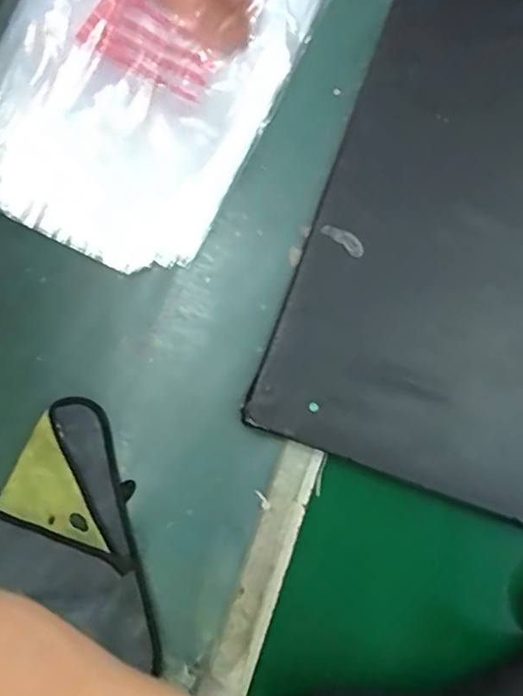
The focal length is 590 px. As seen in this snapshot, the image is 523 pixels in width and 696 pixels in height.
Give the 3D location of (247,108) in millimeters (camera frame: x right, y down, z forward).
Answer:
(-16, -272, 672)

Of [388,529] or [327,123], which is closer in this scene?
[327,123]

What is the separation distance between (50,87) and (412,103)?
0.41 m

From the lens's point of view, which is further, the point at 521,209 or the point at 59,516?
the point at 521,209

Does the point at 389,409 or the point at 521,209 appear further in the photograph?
the point at 521,209

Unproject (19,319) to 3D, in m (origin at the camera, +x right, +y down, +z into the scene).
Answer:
(-0.256, -0.030, 0.621)

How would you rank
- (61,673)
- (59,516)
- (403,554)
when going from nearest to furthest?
1. (61,673)
2. (59,516)
3. (403,554)

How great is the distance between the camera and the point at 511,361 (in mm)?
597

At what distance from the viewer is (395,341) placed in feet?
1.97

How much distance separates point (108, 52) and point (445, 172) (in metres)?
0.40

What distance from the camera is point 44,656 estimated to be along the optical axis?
32.7cm

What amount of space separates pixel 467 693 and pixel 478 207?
1.570 feet

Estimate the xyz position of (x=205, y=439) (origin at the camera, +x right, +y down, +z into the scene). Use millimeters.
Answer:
(-56, 93, 598)

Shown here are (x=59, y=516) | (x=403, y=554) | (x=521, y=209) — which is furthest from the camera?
(x=403, y=554)

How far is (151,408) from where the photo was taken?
601 mm

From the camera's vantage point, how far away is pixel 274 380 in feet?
1.94

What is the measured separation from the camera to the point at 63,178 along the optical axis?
0.64m

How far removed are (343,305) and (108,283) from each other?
250mm

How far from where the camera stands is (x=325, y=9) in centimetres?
72.7

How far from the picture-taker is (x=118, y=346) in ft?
2.01

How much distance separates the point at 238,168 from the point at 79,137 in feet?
0.59

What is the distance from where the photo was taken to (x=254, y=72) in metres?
0.67

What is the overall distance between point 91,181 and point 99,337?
17.3 centimetres
